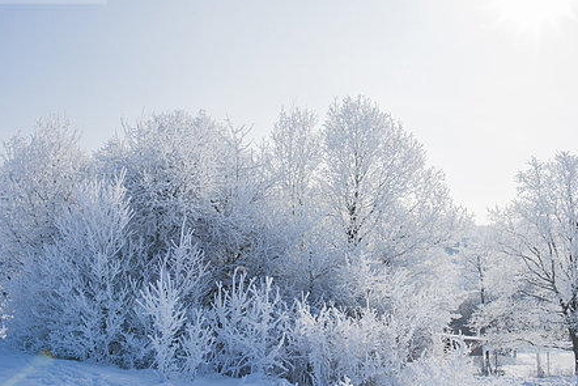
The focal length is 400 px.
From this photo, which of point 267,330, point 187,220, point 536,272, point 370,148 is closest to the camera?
point 267,330

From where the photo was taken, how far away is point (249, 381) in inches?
277

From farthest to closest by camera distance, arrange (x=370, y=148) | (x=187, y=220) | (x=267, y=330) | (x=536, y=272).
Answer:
(x=536, y=272), (x=370, y=148), (x=187, y=220), (x=267, y=330)

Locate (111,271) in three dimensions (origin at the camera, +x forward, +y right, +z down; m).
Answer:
(8.78, -3.75, 1.65)

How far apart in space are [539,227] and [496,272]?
10.1 ft

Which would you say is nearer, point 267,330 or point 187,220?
point 267,330

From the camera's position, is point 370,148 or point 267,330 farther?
point 370,148

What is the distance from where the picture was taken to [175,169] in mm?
10861

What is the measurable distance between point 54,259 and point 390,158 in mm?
10208

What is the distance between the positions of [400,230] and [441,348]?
14.8ft

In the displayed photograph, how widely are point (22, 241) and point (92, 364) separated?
5715 mm

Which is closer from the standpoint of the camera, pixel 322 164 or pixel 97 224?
pixel 97 224

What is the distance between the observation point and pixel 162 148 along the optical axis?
11.0m

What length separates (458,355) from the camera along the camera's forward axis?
280 inches

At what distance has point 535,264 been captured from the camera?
59.6 feet

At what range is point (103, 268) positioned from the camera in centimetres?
856

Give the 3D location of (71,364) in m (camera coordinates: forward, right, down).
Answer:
(7.28, -3.76, 2.95)

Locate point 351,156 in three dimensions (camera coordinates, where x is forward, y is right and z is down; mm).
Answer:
(13875, 2170, -1283)

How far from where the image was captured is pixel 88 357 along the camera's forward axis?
8029 mm

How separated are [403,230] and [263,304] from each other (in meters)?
7.18

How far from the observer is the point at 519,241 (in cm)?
1843

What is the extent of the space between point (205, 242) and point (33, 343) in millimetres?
4336

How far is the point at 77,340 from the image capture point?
787 centimetres
